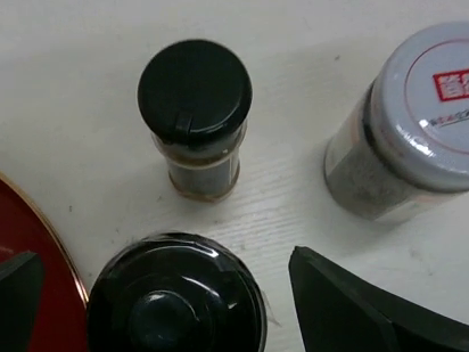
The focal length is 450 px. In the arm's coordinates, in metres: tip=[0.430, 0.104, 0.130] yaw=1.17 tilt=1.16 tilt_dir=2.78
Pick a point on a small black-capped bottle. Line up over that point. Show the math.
Small black-capped bottle: at (195, 96)
Going straight down, the gripper lands at: (164, 260)
Gap right in the picture ≈ 0.012 m
Gap up in the picture ≈ 0.055 m
Picture right, in the arm's axes = (cos(yaw), sin(yaw)) = (cos(1.17), sin(1.17)) = (0.390, 0.921)
Picture up, in the arm's axes = (-sin(yaw), cos(yaw)) = (-0.921, 0.390)
Move = gap right × picture right + gap up × picture up = 0.012 × (0.390, 0.921) + 0.055 × (-0.921, 0.390) = (-0.046, 0.033) m
Goal = tip + move = (0.430, 0.104) + (-0.046, 0.033) = (0.384, 0.137) m
Length of the move = √((-0.046)² + 0.033²) = 0.057 m
Already lined up (within 0.02 m)? 0.057 ≥ 0.02, so no
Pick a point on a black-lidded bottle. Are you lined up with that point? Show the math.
Black-lidded bottle: at (175, 324)
Going straight down, the gripper lands at: (164, 260)
Gap right in the picture ≈ 0.009 m
Gap up in the picture ≈ -0.021 m
Picture right, in the arm's axes = (cos(yaw), sin(yaw)) = (cos(1.17), sin(1.17)) = (0.390, 0.921)
Picture up, in the arm's axes = (-sin(yaw), cos(yaw)) = (-0.921, 0.390)
Move = gap right × picture right + gap up × picture up = 0.009 × (0.390, 0.921) + (-0.021) × (-0.921, 0.390) = (0.023, 0.000) m
Goal = tip + move = (0.430, 0.104) + (0.023, 0.000) = (0.453, 0.104) m
Length of the move = √(0.023² + 0.000²) = 0.023 m
Lined up (within 0.02 m)? 0.023 ≥ 0.02, so no
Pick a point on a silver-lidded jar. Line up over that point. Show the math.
Silver-lidded jar: at (459, 96)
Going straight down, the gripper lands at: (164, 260)
Gap right in the picture ≈ 0.107 m
Gap up in the picture ≈ 0.056 m
Picture right, in the arm's axes = (cos(yaw), sin(yaw)) = (cos(1.17), sin(1.17)) = (0.390, 0.921)
Picture up, in the arm's axes = (-sin(yaw), cos(yaw)) = (-0.921, 0.390)
Move = gap right × picture right + gap up × picture up = 0.107 × (0.390, 0.921) + 0.056 × (-0.921, 0.390) = (-0.010, 0.120) m
Goal = tip + move = (0.430, 0.104) + (-0.010, 0.120) = (0.420, 0.224) m
Length of the move = √((-0.010)² + 0.120²) = 0.120 m
Already lined up (within 0.02 m)? 0.120 ≥ 0.02, so no
